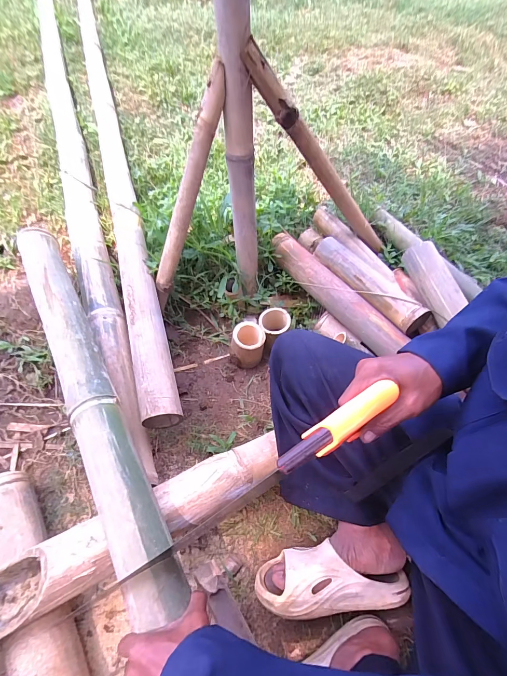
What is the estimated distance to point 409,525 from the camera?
1.096 ft

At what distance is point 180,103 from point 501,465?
1.725m

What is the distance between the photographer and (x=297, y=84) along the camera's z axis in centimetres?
160.3

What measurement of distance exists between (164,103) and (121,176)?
2.021ft

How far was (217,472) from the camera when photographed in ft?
1.749

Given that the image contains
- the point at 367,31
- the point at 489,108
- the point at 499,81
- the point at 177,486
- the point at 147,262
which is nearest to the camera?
the point at 177,486

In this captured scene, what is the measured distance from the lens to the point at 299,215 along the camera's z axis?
1.052 meters

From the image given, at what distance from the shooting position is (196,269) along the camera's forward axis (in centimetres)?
96.3

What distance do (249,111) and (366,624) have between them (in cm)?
92.8

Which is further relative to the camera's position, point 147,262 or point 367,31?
point 367,31

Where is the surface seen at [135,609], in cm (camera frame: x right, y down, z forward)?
(-14.0, 32.9, 35.3)

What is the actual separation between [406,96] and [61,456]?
1906 mm

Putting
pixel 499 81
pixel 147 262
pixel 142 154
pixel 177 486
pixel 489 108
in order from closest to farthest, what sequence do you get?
pixel 177 486
pixel 147 262
pixel 142 154
pixel 489 108
pixel 499 81

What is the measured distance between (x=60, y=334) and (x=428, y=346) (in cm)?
59.6

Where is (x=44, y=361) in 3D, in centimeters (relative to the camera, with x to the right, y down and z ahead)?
(-49.4, 7.1, 81.4)

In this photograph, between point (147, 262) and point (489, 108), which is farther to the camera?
point (489, 108)

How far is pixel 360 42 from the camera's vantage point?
184.2 centimetres

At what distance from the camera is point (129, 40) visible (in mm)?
1933

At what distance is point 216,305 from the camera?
0.914 meters

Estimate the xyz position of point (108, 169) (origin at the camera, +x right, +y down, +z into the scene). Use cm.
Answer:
(-44.8, -51.6, 113.9)

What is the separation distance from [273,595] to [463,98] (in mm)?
2059

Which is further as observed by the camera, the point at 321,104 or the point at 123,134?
the point at 321,104

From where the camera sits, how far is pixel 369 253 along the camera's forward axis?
858 mm
